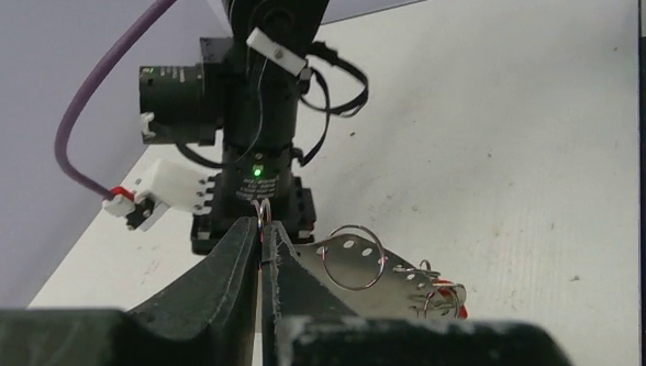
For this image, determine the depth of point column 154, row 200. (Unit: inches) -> It's 14.6 in away.
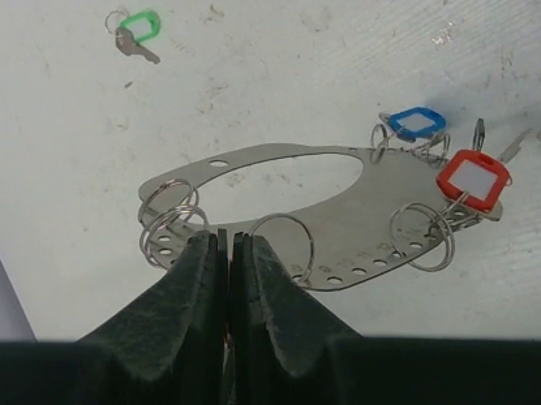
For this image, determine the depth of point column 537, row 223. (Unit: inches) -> It's 13.7 in away.
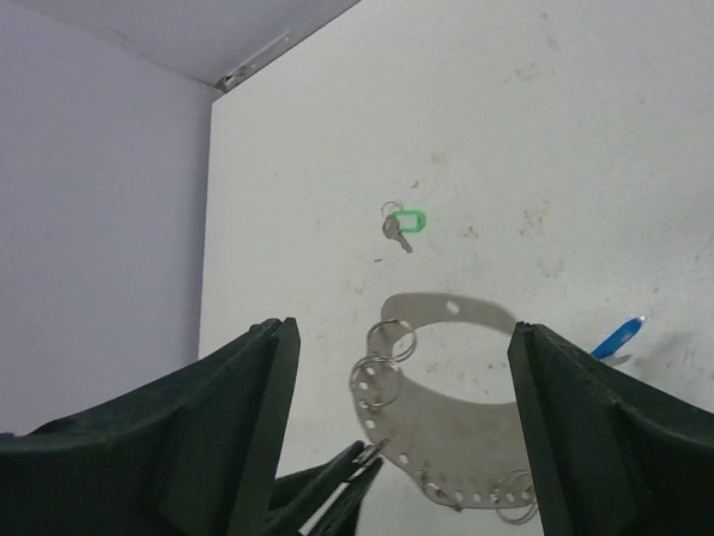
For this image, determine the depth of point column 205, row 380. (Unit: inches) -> It's 3.9 in away.
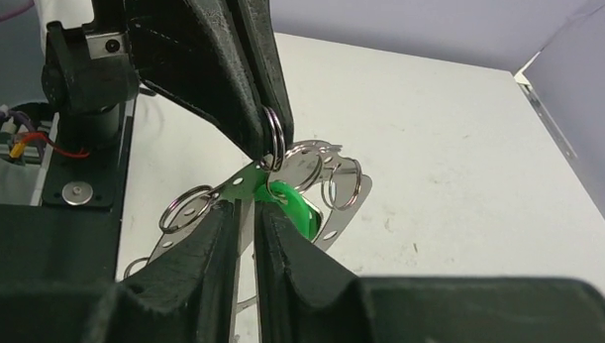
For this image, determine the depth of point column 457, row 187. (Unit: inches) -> It's 25.1 in away.
